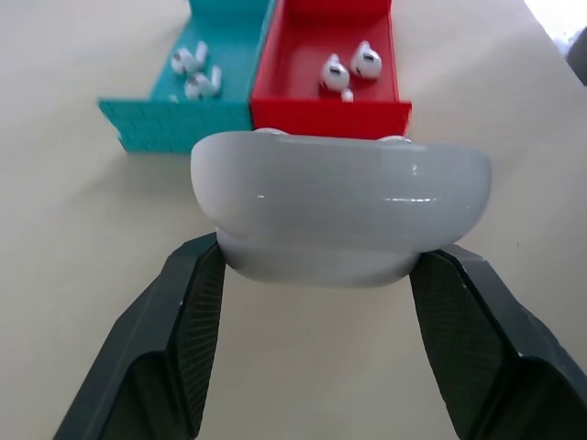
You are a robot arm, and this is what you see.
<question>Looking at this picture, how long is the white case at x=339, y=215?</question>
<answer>It's about 5.8 cm long.</answer>
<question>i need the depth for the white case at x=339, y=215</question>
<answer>It's about 7.2 cm away.</answer>
